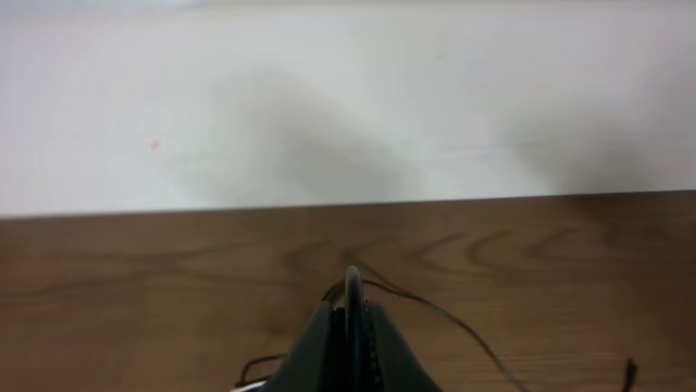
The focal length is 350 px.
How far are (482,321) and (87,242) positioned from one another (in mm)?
645

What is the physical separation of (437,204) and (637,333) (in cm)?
34.5

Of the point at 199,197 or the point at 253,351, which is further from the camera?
the point at 199,197

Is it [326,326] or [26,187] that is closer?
[326,326]

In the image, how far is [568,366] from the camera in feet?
1.59

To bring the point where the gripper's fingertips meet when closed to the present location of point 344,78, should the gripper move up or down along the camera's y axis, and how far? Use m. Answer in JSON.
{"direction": "up", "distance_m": 0.169}

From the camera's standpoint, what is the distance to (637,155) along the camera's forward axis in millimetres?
554

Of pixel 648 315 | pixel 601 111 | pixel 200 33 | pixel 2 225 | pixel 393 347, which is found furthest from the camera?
pixel 2 225

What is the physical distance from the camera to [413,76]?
411mm

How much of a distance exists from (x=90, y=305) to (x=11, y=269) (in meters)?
0.16

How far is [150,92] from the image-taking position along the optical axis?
408 mm

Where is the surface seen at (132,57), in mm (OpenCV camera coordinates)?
(-232, -148, 371)

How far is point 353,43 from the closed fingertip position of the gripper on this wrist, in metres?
0.34

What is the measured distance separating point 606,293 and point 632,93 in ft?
0.98

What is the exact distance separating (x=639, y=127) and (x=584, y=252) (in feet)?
0.68

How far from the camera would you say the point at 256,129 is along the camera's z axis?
1.527ft

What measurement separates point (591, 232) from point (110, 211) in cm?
83.2

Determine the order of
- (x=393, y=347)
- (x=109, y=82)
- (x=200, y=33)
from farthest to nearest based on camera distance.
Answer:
(x=109, y=82)
(x=200, y=33)
(x=393, y=347)

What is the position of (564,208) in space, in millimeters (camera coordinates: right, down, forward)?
(384, 22, 628)

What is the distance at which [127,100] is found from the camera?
417 mm

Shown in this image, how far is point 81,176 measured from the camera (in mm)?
527

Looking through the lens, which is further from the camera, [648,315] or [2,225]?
[2,225]

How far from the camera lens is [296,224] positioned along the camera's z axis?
23.82 inches

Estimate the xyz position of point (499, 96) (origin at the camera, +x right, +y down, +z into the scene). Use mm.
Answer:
(187, -125, 441)

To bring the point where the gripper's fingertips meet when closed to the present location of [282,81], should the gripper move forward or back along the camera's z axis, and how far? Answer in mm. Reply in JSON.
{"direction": "forward", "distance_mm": 311}

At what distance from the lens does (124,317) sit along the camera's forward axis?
0.52m

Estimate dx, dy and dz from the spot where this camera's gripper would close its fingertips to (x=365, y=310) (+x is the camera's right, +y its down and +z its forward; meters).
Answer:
(0.005, -0.006, -0.010)
